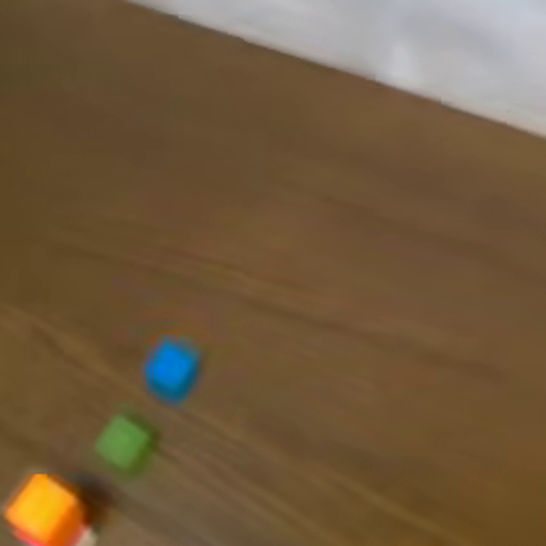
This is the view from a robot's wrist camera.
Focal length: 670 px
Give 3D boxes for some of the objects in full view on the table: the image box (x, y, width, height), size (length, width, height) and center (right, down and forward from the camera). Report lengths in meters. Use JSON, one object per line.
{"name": "green cube", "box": [96, 415, 60, 61], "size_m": [0.032, 0.028, 0.029], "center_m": [-0.092, 0.110, 0.435]}
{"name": "blue cube", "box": [146, 339, 55, 63], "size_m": [0.035, 0.034, 0.019], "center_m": [-0.069, 0.067, 0.470]}

